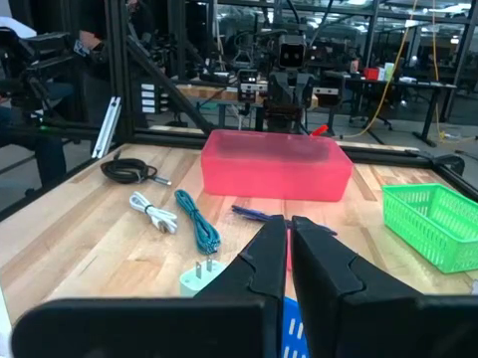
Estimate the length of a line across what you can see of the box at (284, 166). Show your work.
Actual size ≈ 24.6 cm
Opposite edges: (201, 161), (351, 171)
Size in the image = √((351 − 201)² + (171 − 161)²) = 150 px
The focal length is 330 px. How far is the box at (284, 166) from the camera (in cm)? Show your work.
Depth = focal length × actual size / size in the image = 330 × 24.6 / 150 = 54.1 cm
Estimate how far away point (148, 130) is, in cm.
80.1
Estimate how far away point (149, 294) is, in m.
0.33
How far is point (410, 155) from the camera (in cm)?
78.8
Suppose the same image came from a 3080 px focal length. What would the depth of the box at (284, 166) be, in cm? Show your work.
Depth = focal length × actual size / size in the image = 3080 × 24.6 / 150 = 505.1 cm
